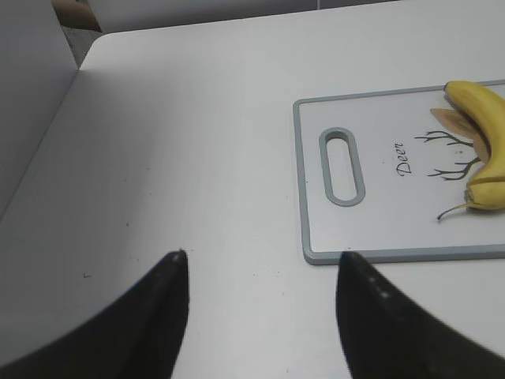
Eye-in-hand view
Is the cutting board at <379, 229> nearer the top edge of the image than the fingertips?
yes
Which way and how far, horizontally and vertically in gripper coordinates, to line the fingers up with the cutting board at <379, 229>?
11.2cm right; 10.0cm down
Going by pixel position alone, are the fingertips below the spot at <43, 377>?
no
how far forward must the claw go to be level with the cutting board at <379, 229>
around 22.3cm
